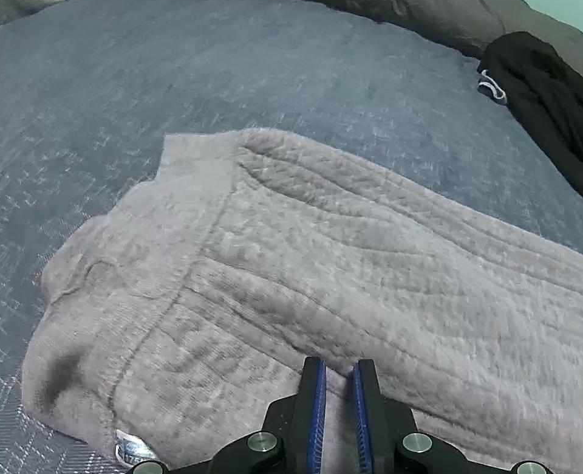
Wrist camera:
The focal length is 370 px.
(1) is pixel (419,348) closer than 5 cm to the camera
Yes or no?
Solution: no
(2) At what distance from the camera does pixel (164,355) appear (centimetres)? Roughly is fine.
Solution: 11
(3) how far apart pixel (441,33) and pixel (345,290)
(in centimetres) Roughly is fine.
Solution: 72
